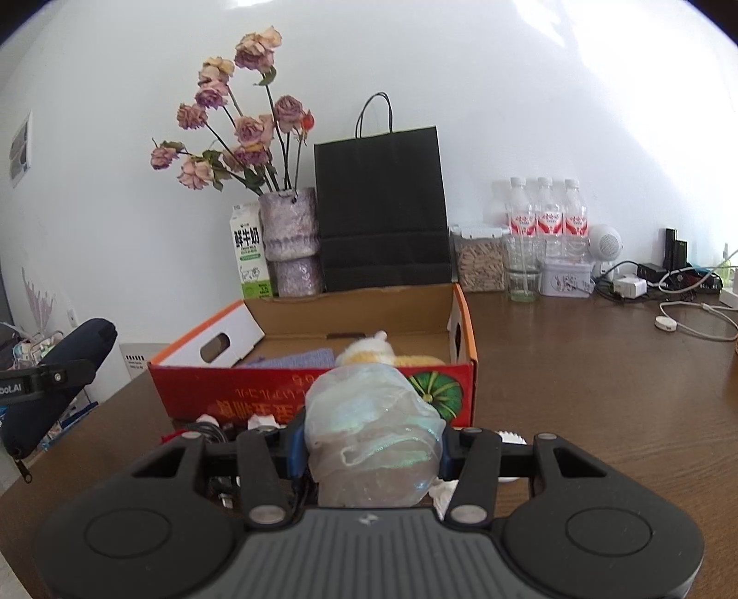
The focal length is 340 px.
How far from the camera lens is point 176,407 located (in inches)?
12.73

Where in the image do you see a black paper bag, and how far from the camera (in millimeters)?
(383, 208), 621 millimeters

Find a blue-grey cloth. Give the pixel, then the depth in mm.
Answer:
[295, 357], 436 mm

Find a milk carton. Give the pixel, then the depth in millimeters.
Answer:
(249,251), 729 millimeters

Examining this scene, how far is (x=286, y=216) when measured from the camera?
65.7 centimetres

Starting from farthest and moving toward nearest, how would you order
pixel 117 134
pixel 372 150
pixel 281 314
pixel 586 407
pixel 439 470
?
pixel 117 134
pixel 372 150
pixel 281 314
pixel 586 407
pixel 439 470

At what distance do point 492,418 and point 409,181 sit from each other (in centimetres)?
46.6

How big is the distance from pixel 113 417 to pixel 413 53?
34.21 inches

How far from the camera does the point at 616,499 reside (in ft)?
0.165

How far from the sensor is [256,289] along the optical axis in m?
0.761

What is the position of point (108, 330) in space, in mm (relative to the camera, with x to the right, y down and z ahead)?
(-194, -2, 201)

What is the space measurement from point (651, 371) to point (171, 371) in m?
0.530

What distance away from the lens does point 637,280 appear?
524mm

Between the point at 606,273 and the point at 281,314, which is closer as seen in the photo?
the point at 281,314

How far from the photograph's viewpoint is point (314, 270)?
73.2 centimetres

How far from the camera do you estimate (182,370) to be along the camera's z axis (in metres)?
0.295

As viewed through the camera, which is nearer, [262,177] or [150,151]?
[262,177]

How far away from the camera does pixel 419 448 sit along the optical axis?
0.103m

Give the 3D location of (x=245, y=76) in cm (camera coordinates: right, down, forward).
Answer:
(-31.3, -65.0, 64.5)

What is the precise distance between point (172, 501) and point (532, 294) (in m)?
0.614
